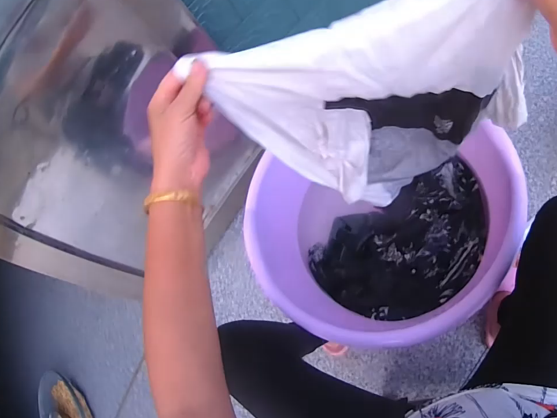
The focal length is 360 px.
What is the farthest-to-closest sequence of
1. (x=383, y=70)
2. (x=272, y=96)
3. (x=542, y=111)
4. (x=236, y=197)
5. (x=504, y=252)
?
(x=236, y=197), (x=542, y=111), (x=504, y=252), (x=272, y=96), (x=383, y=70)

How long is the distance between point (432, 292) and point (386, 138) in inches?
14.17

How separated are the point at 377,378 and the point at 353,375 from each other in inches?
2.17

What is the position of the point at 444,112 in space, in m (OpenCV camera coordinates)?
(0.201, -0.119, 0.389)

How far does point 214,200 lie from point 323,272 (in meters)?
0.342

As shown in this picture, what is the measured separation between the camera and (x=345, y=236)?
805 millimetres

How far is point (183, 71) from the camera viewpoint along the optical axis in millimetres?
315

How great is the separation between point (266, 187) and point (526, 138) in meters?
0.650

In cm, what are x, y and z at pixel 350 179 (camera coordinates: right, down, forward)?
(9.2, -3.8, 44.8)

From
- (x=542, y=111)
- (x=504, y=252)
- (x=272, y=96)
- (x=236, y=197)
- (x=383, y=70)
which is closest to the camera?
(x=383, y=70)

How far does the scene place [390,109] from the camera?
1.293ft

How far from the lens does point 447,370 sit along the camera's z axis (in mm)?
651

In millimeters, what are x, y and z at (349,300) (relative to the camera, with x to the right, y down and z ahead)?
(147, 200, 741)

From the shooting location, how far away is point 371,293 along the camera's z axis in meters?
0.713

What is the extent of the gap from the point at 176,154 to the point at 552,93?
944 millimetres

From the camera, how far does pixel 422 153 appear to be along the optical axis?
47.5 centimetres

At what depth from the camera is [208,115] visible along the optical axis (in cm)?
35.6

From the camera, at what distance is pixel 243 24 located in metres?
0.776

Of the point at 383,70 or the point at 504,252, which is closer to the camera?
the point at 383,70

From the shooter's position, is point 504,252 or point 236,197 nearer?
point 504,252

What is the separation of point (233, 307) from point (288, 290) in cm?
29.6

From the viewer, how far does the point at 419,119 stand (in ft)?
1.345

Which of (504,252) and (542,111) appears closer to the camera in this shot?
(504,252)
